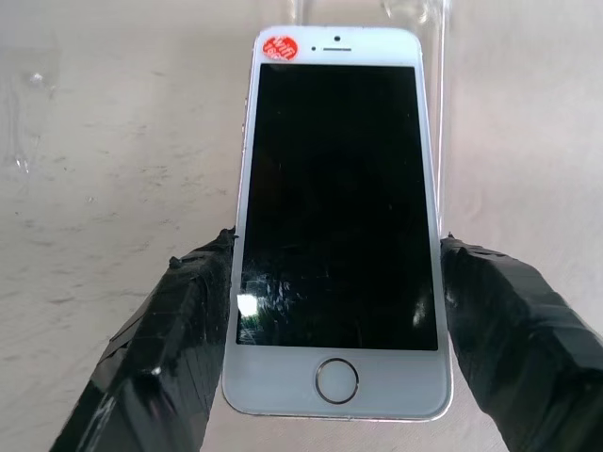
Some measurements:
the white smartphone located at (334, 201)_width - 54 millimetres
